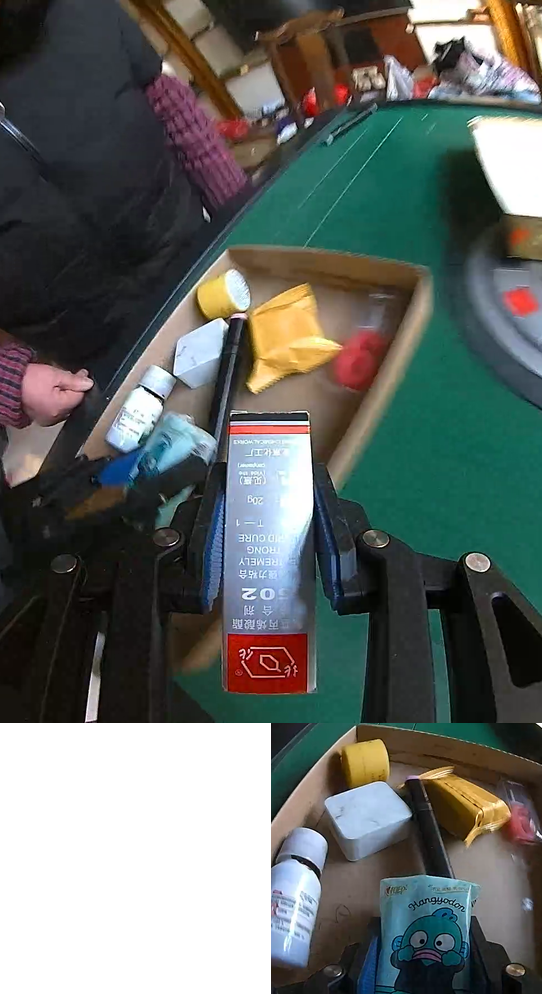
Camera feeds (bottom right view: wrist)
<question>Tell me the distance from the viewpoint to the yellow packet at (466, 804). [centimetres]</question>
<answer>16.6</answer>
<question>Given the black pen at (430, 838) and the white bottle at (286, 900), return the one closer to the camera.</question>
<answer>white bottle</answer>
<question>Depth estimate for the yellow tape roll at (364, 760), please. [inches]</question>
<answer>6.8</answer>
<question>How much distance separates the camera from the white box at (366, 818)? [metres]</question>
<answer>0.151</answer>
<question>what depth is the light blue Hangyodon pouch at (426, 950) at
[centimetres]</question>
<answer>9.1</answer>
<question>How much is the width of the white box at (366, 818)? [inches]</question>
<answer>2.0</answer>
